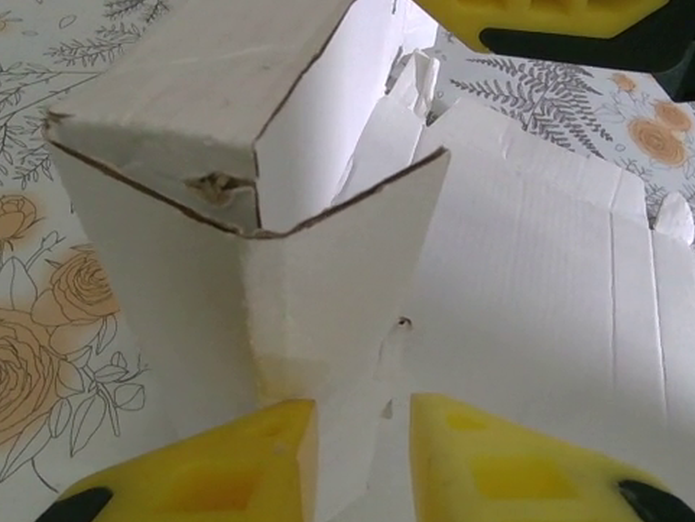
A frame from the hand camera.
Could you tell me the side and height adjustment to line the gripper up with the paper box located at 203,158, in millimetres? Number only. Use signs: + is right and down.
-18, -51

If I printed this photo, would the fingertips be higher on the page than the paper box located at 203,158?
no

